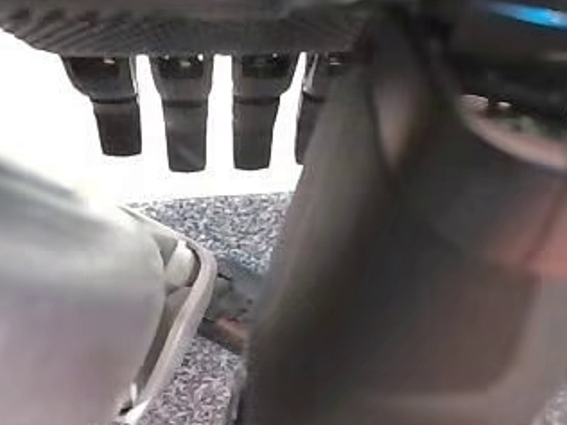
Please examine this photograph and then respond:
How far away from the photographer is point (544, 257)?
67 mm

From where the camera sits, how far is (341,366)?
0.081 metres

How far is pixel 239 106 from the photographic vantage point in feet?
0.489

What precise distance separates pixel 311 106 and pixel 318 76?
1.6 centimetres

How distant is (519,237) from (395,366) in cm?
2.5

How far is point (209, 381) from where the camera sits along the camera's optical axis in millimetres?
507

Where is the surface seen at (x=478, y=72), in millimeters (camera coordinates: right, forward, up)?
(22, 63, 16)

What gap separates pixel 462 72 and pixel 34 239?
0.069 metres

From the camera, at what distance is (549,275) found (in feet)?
0.223

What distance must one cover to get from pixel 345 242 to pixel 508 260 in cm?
2.0

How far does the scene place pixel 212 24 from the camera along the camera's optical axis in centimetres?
7.2

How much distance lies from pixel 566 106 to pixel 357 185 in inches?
0.99

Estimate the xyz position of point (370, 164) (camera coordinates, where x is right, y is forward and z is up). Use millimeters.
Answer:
(11, 70, 6)

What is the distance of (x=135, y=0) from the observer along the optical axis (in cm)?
6.2

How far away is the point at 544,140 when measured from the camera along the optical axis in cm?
6.3

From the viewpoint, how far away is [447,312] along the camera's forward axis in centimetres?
7.1

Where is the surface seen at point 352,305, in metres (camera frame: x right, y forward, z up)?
(0.009, 0.077, -0.013)

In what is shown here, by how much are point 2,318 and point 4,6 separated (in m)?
0.046
